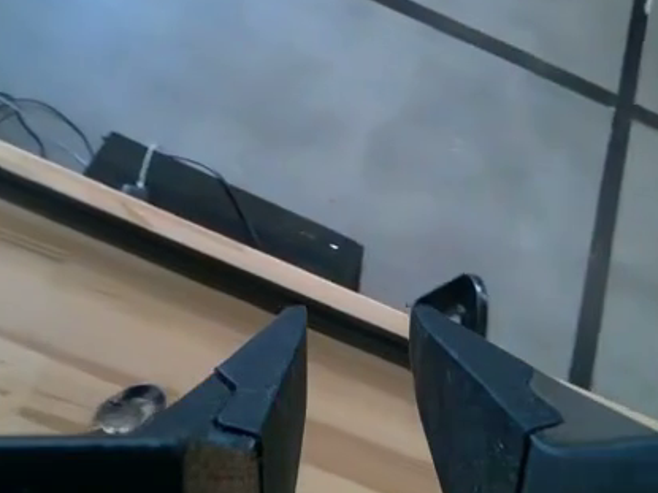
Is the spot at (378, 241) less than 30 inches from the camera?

No.

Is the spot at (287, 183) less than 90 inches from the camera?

Yes.

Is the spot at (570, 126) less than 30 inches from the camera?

No.

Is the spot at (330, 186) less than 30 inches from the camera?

No.

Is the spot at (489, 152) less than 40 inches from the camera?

No.

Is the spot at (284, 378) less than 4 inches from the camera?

Yes.

